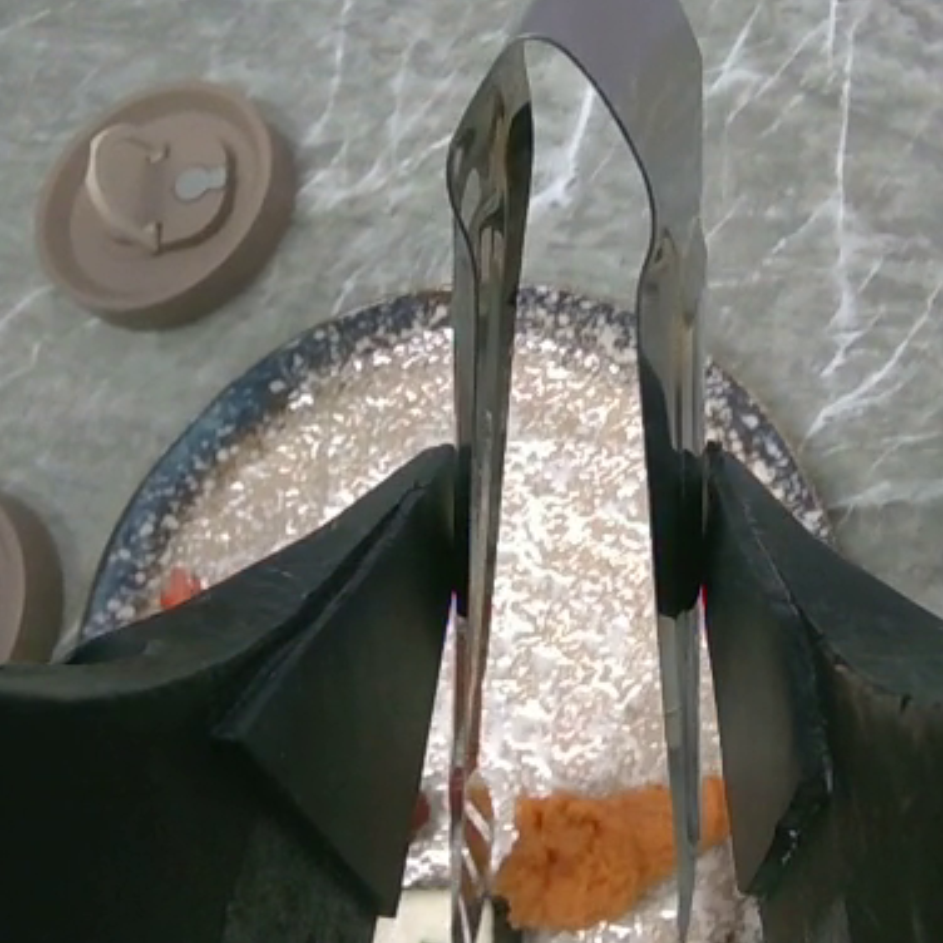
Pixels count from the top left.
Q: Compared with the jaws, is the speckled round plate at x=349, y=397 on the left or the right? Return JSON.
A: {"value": "left"}
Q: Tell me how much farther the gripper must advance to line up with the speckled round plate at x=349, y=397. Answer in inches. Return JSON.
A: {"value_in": 5.8}
